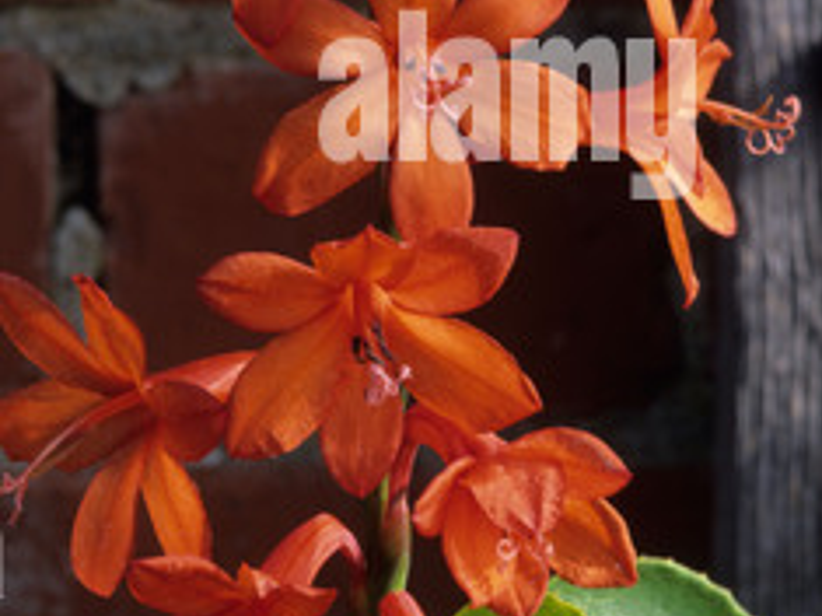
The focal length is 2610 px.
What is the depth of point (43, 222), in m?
0.552
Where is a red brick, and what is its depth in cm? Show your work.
Location: (197, 201)
Edge pixels: (155, 358), (236, 71)
Span in pixels = √((236 − 155)² + (358 − 71)²) = 298 px
Actual span ≈ 6.3 cm
Distance from the camera = focal length × actual span / span in pixels = 2610 × 6.3 / 298 = 55.2 cm
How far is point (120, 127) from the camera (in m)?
0.551
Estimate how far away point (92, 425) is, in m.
0.393
